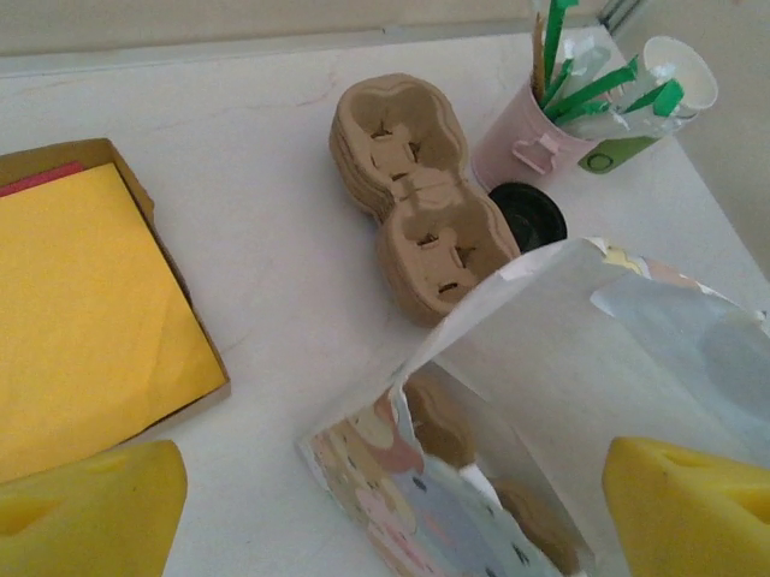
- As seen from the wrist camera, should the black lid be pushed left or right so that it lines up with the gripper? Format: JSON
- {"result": "left"}
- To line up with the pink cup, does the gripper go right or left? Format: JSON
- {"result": "right"}
